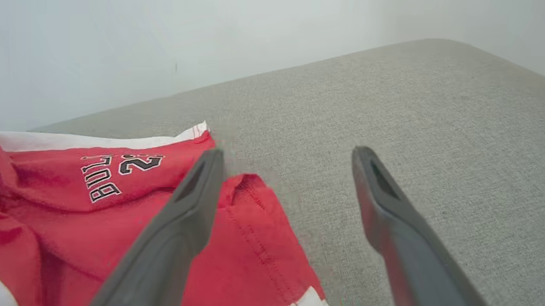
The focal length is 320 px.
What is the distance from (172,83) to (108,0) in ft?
0.587

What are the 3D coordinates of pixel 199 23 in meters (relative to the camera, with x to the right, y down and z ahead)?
(-0.138, -0.247, 0.620)

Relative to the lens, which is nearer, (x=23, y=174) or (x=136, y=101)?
(x=23, y=174)

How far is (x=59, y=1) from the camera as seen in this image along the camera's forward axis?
0.585 meters

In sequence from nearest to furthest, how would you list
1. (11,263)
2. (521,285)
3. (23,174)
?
(521,285) < (11,263) < (23,174)

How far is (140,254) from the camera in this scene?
0.072 m

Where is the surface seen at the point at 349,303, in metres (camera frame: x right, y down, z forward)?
(0.045, 0.089, 0.187)

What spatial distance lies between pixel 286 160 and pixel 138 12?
48.8 cm

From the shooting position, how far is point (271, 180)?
271 mm

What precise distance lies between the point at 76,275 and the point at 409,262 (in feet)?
0.794

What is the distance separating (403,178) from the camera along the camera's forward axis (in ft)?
0.805

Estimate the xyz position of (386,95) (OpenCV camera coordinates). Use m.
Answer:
(0.127, -0.064, 0.348)

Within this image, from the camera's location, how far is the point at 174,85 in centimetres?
67.5

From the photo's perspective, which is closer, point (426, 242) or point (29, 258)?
point (426, 242)

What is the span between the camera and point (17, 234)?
243 millimetres

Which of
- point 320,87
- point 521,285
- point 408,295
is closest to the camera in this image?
point 408,295

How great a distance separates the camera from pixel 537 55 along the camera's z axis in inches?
27.15

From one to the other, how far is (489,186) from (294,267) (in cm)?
15.6

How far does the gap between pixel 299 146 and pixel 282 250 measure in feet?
0.364

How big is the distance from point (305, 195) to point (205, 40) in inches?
19.21

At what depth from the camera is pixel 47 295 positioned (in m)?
0.229

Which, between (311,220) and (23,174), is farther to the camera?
(23,174)

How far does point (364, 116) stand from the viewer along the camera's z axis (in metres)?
0.321
